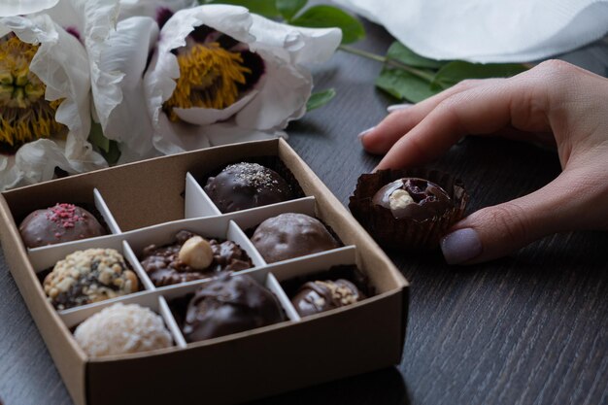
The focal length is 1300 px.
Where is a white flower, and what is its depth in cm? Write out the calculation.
Pixel: (213, 77)
Opposite edges: (110, 114), (333, 51)
Size in pixels = √((333 - 110)² + (114 - 51)²) = 232 px
Actual size ≈ 9.4 cm
Depth = focal length · actual size / size in pixels = 1300 · 9.4 / 232 = 52.7 cm
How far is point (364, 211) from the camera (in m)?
0.480
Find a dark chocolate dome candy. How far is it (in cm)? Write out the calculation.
Pixel: (229, 308)
Opposite edges: (185, 318), (276, 298)
Size in pixels = √((276 - 185)² + (318 - 298)²) = 93 px
Actual size ≈ 2.8 cm
Depth = focal length · actual size / size in pixels = 1300 · 2.8 / 93 = 39.1 cm
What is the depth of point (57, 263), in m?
0.423
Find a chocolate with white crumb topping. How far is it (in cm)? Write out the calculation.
Pixel: (247, 187)
Opposite edges: (205, 188), (288, 185)
Size in pixels = √((288 - 205)² + (188 - 185)²) = 83 px
Actual size ≈ 3.0 cm
Depth = focal length · actual size / size in pixels = 1300 · 3.0 / 83 = 47.0 cm
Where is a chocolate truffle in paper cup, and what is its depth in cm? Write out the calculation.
Pixel: (408, 207)
Opposite edges: (349, 207), (465, 205)
Size in pixels = √((465 - 349)² + (207 - 205)²) = 116 px
Actual size ≈ 4.3 cm
Depth = focal length · actual size / size in pixels = 1300 · 4.3 / 116 = 48.2 cm
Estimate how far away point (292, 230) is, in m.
0.439
